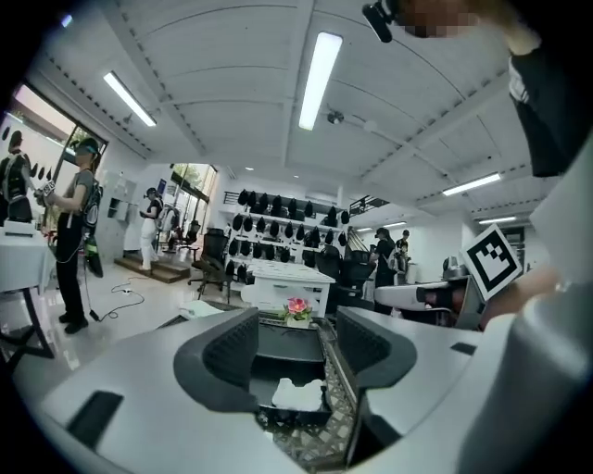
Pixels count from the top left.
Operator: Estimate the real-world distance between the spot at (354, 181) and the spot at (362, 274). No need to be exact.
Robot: 2.4 m
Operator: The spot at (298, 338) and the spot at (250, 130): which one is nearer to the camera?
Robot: The spot at (298, 338)
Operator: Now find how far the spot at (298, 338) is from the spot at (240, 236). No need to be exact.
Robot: 2.1 m
